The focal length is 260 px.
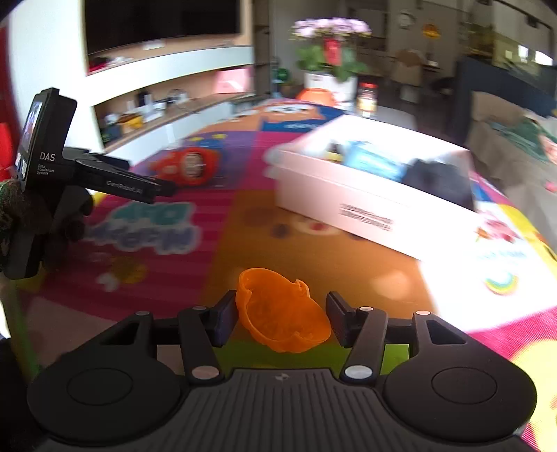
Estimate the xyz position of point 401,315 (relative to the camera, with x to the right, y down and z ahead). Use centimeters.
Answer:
(9.1, 6.2, 17.8)

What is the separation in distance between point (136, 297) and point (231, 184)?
0.191 m

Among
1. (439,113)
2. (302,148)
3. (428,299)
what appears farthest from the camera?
(439,113)

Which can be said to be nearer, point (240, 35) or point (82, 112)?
point (82, 112)

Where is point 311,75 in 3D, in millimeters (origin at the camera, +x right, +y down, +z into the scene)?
(147, -793, 1117)

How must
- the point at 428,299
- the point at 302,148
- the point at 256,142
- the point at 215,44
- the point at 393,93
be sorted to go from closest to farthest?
1. the point at 428,299
2. the point at 302,148
3. the point at 256,142
4. the point at 215,44
5. the point at 393,93

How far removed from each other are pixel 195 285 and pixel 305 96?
0.873 meters

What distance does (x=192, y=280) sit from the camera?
0.678 ft

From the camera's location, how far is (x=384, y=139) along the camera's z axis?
345mm

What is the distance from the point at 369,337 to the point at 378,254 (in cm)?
16.8

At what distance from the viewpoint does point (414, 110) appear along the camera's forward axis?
2.967 metres

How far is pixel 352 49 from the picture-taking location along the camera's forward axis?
102.6 cm

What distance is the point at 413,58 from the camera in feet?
8.645

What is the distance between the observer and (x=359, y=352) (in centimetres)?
6.5

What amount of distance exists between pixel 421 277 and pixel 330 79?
3.797 ft

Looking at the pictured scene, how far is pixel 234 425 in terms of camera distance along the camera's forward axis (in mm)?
39

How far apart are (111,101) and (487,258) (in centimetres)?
207.7

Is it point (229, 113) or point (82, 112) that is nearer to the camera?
point (82, 112)

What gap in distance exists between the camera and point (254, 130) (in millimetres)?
458

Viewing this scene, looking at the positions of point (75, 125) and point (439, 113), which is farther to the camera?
point (439, 113)

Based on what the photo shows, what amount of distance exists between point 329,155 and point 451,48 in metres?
5.001

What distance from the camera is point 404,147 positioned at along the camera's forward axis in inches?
13.12

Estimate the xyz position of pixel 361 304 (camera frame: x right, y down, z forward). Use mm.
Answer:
(61, 54, 188)
